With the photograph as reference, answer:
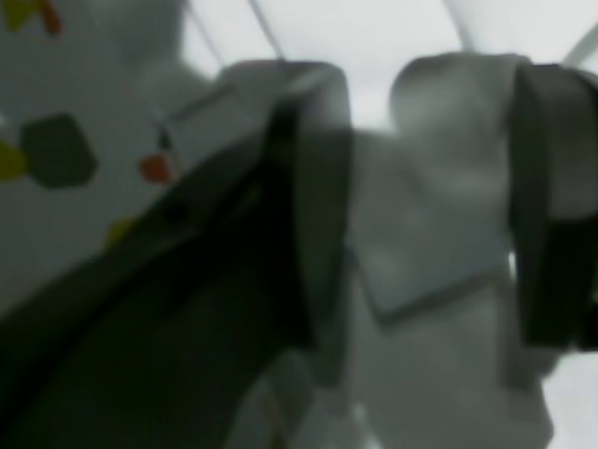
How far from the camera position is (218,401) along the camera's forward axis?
93 millimetres

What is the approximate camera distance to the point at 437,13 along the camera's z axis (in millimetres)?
120

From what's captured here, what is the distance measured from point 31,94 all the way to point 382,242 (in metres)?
0.070

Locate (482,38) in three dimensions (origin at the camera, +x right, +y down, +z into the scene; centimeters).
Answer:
(3.5, -3.6, 12.0)

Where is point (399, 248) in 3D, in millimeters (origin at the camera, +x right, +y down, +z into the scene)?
(21, 5, 133)

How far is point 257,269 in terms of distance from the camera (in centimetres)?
9.3

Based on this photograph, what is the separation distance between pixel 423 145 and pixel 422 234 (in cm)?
1.8

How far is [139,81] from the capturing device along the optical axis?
12.8cm

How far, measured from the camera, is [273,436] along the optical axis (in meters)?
0.147

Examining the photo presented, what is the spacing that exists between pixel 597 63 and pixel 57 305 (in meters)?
0.102

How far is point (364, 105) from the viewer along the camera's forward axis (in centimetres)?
12.6

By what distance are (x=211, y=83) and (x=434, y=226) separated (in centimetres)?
5.1

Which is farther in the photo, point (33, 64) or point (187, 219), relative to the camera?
point (33, 64)

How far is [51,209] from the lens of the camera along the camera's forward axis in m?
0.136

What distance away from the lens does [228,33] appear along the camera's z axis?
12.4cm

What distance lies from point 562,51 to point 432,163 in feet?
0.112

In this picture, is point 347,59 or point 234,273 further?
point 347,59

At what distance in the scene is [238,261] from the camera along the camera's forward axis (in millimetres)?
88

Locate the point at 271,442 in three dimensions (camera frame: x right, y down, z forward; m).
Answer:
(-0.004, 0.045, 0.147)

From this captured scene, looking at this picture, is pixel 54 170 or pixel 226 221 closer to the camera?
pixel 226 221

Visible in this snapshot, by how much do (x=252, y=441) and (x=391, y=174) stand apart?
64 millimetres
